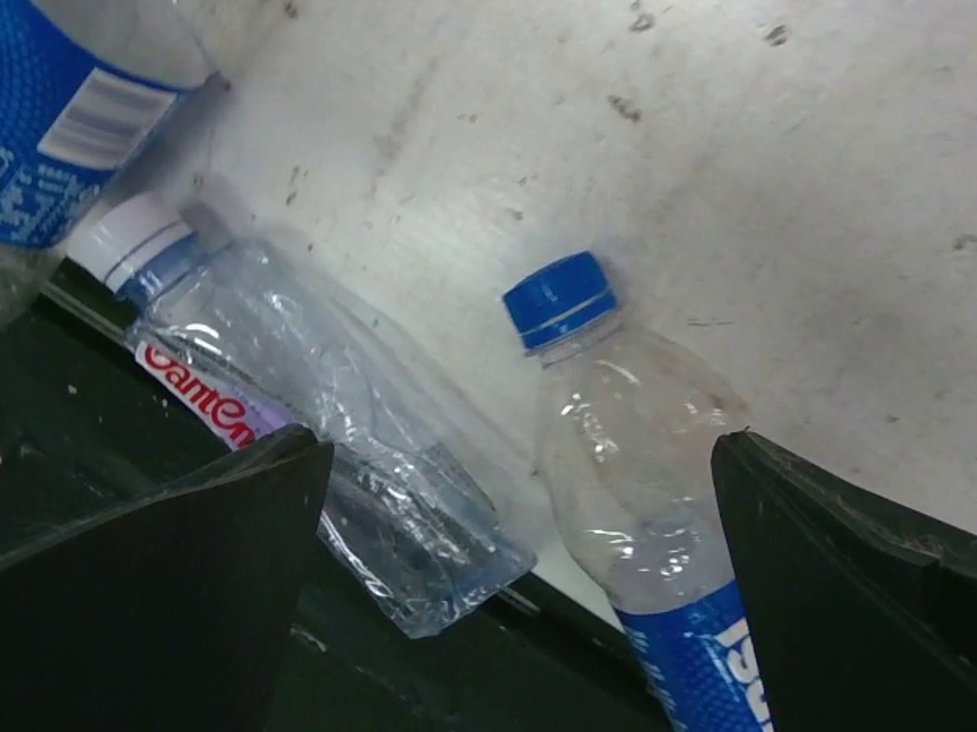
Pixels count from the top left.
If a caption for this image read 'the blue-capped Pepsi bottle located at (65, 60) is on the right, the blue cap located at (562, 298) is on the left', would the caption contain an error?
Yes.
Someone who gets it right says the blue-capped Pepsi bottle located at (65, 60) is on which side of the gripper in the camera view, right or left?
Left.
